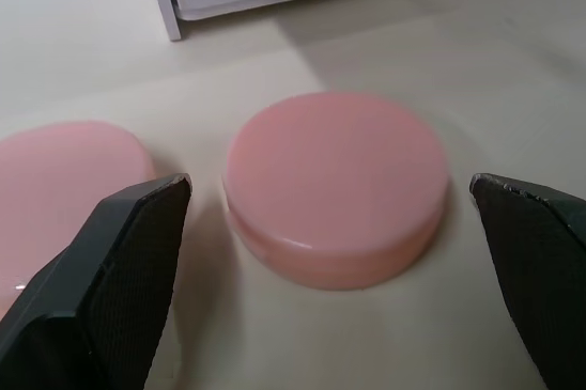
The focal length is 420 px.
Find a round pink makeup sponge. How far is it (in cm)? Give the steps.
Location: (337, 176)
Edges: (225, 191), (446, 191)
Size in pixels = 446 − 225 = 221 px
True size ≈ 5.3 cm
Distance = focal length × true size / size in pixels = 420 × 5.3 / 221 = 10.1 cm
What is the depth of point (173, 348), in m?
0.090
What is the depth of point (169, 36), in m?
0.190
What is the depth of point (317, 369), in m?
0.086
